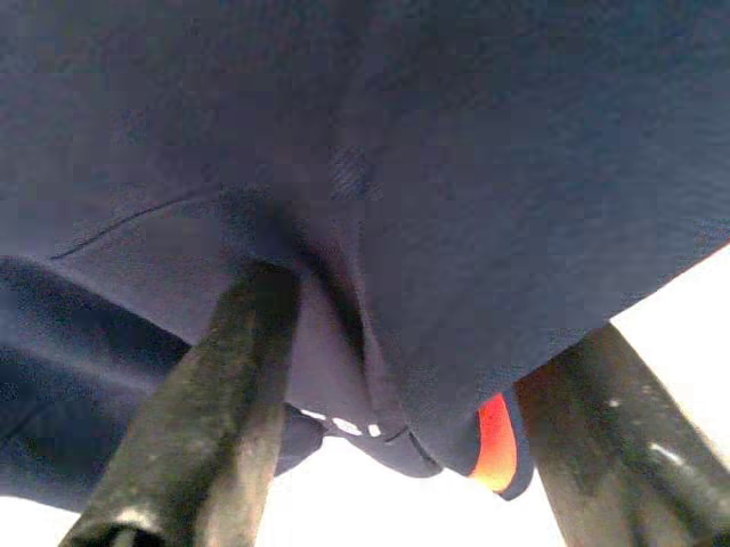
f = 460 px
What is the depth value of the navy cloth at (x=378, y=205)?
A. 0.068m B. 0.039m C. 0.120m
A
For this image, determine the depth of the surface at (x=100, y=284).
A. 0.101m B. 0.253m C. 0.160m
A
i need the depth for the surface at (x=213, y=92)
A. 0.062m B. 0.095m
A
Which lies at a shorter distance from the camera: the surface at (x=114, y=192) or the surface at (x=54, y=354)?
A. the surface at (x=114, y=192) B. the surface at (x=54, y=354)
A
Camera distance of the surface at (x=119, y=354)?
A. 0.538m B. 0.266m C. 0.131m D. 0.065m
C
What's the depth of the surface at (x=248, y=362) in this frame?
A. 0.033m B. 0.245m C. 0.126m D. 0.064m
D
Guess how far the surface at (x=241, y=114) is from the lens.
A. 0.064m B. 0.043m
A
